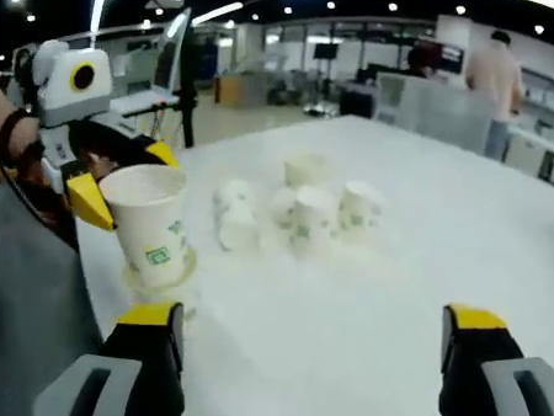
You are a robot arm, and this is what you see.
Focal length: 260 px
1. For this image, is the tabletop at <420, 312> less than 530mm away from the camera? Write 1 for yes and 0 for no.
1
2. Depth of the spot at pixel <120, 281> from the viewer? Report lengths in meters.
0.290m.
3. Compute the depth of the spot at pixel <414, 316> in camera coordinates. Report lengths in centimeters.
24.9cm.
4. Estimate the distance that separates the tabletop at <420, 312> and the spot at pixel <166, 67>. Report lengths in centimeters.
79.3cm.
